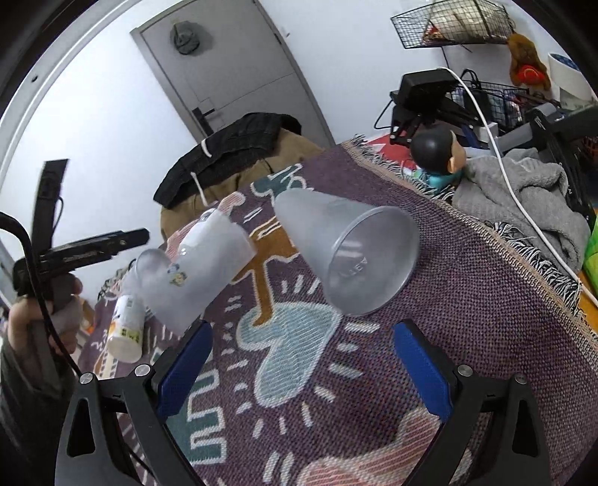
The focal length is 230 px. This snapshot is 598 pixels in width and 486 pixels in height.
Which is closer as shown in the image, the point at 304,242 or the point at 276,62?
the point at 304,242

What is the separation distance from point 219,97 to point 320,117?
740 millimetres

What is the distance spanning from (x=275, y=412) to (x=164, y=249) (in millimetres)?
427

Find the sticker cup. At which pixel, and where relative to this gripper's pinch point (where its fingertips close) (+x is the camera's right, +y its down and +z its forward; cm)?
(198,265), offset (-12.3, -2.6, 12.1)

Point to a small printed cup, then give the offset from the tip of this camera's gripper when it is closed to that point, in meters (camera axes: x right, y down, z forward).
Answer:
(127,329), offset (-0.263, 0.072, 0.130)

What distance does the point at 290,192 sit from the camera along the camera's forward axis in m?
0.279

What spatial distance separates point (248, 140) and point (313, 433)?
60.6 centimetres

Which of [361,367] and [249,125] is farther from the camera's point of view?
[249,125]

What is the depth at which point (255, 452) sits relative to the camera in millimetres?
129

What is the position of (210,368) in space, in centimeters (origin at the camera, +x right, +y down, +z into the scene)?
(-9.7, 11.7, 20.9)

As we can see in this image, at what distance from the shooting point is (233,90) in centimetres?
120.2

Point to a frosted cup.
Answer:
(351, 251)

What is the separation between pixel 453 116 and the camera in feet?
0.880

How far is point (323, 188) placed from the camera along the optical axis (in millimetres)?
371

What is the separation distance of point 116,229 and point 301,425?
6.733ft

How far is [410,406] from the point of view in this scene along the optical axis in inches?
4.45

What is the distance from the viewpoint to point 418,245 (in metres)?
0.167

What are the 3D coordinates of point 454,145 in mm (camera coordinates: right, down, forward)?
(160, -117, 183)

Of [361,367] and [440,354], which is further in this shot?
[361,367]

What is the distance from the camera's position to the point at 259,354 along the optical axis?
0.651ft

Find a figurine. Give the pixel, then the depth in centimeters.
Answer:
(441, 157), 19.3 centimeters
